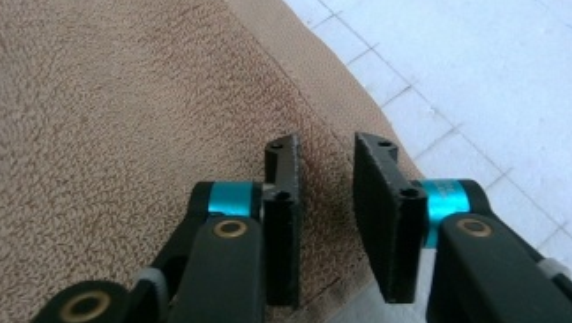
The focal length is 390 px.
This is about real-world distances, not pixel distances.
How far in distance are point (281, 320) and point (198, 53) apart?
0.080 meters

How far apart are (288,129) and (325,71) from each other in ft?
0.072

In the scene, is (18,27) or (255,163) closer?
(255,163)

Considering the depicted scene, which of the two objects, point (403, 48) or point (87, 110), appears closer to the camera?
point (87, 110)

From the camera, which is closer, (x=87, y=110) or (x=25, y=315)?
(x=25, y=315)

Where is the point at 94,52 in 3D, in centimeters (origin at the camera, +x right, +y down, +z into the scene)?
(-6.0, -3.5, 12.0)

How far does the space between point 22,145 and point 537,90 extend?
0.501 ft

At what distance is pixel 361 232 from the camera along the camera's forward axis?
0.297 ft

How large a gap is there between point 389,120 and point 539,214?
4.8cm

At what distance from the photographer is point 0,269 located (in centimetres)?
9.1

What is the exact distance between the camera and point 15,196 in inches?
3.85

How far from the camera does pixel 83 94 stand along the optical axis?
0.112 metres

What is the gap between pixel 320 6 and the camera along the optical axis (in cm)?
13.9

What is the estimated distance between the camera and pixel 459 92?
0.399 ft

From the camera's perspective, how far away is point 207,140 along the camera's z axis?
10.3 cm

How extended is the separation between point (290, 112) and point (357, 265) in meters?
0.042

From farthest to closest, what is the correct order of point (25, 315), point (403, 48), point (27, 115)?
point (403, 48)
point (27, 115)
point (25, 315)

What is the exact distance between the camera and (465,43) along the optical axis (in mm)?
129

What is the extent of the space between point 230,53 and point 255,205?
5.7cm

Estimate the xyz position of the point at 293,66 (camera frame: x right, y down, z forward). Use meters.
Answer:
(0.002, -0.028, 0.110)

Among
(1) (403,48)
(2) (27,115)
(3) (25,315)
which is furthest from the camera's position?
(1) (403,48)

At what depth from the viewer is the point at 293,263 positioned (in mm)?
74

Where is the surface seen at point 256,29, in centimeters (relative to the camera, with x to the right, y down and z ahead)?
(-0.9, -4.1, 11.9)
